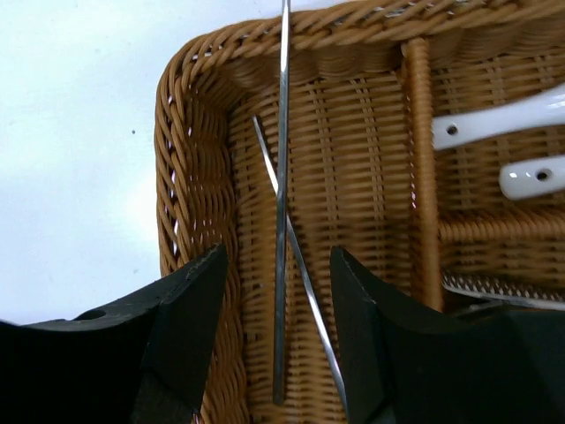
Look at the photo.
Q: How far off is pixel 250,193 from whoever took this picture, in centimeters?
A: 21.7 cm.
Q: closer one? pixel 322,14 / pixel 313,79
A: Pixel 322,14.
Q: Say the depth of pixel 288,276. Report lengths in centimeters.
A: 21.8 cm.
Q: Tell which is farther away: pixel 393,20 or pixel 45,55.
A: Pixel 45,55.
